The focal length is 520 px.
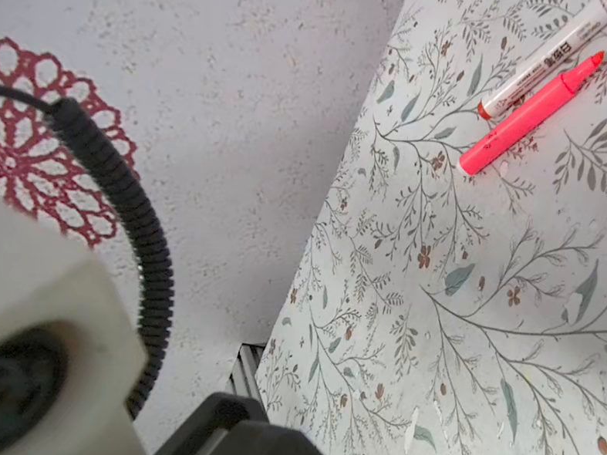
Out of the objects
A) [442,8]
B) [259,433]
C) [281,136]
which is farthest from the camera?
[281,136]

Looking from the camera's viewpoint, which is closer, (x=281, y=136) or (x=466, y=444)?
(x=466, y=444)

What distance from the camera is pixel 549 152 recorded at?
29.5cm

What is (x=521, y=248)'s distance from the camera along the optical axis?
0.29m

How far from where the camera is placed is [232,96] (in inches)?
25.14

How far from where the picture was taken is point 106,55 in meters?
0.60

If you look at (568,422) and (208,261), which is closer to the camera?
(568,422)

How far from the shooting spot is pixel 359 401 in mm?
422

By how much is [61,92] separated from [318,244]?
271mm

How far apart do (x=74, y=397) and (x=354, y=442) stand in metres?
0.36

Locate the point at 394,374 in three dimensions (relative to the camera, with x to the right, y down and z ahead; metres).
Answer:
(0.069, 0.105, 0.386)

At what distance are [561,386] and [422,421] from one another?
12.2cm

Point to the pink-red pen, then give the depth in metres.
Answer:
(534,113), 0.305 metres

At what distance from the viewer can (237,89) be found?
2.091ft

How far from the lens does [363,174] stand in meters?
0.54

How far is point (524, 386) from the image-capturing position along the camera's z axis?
0.26 m

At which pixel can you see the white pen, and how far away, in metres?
(561, 38), 0.295 metres

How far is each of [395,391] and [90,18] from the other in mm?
442

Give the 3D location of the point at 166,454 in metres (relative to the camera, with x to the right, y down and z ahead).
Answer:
(-0.031, 0.053, 0.139)
